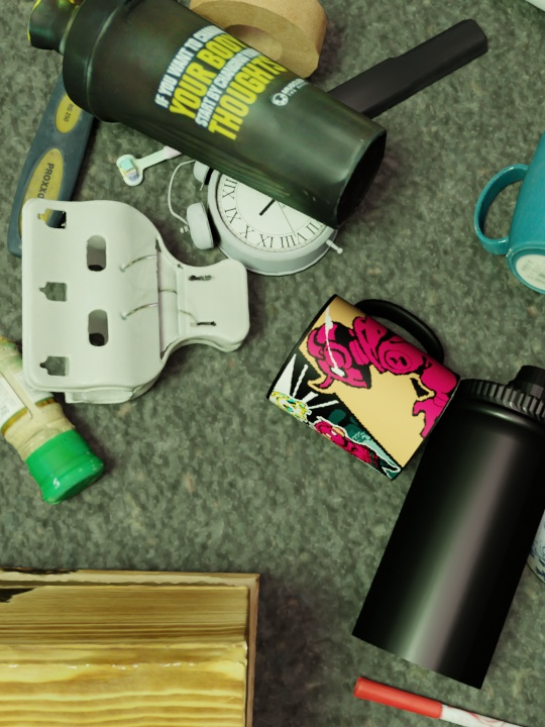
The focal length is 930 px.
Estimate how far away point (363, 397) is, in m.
0.574
